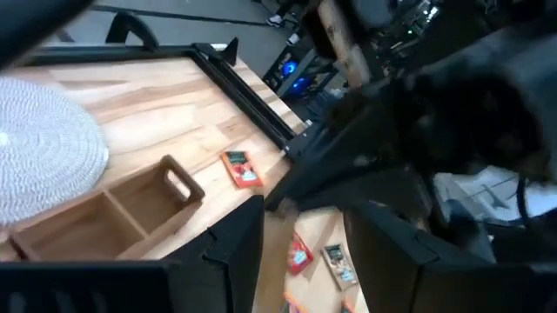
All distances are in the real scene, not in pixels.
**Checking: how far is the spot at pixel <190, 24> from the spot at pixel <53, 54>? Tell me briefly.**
That's roughly 236.8 centimetres.

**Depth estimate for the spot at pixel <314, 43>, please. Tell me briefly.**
It's about 18.0 centimetres away.

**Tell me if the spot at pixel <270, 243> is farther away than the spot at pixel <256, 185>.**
Nope

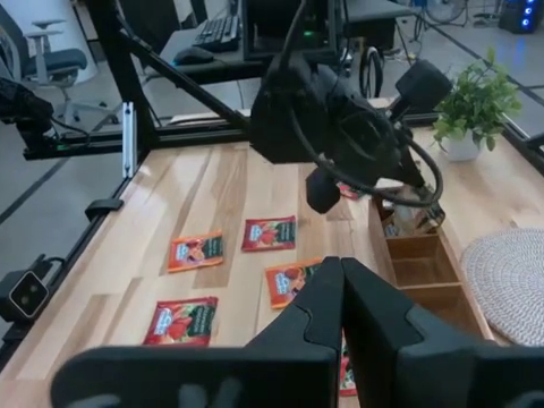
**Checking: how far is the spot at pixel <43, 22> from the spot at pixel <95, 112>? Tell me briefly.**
That's roughly 77.8 centimetres.

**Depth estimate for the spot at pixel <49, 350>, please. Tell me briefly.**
It's about 42.6 centimetres away.

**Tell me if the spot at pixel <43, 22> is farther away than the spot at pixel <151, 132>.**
Yep

